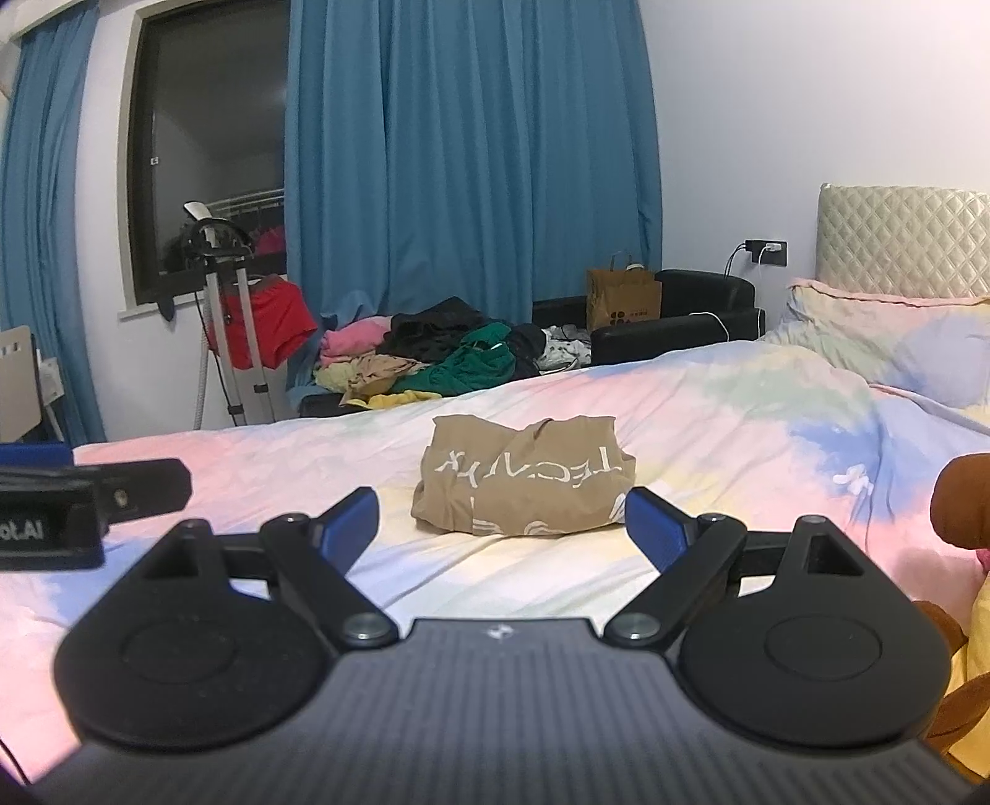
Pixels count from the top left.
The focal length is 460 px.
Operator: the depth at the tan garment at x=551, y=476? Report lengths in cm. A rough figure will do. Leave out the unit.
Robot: 50
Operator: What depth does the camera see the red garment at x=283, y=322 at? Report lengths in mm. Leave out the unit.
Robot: 1402
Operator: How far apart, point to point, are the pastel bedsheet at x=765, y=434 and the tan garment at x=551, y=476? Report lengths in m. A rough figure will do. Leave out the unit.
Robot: 0.36
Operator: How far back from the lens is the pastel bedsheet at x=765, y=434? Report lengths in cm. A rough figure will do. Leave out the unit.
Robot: 62
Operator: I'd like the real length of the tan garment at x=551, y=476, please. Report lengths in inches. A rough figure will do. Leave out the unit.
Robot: 9
